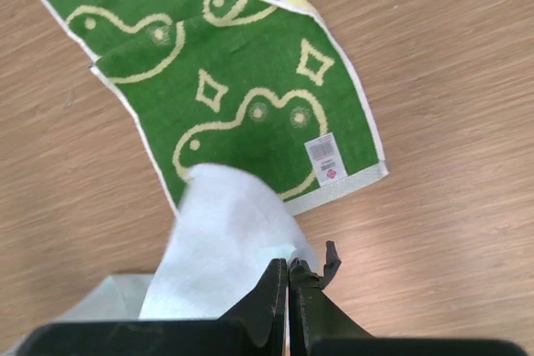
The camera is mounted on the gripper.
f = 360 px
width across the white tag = 2.9 cm
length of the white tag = 4.6 cm
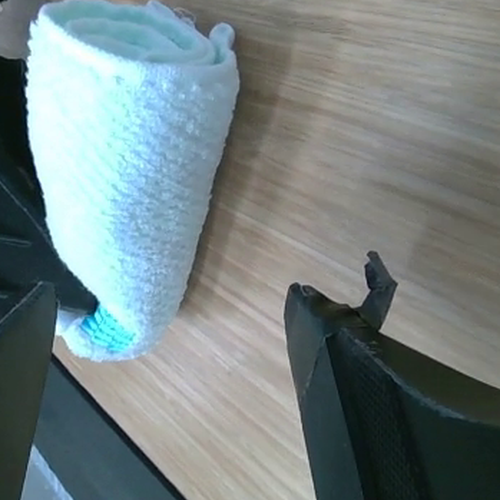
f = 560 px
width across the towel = 5.8 cm
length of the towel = 12.8 cm
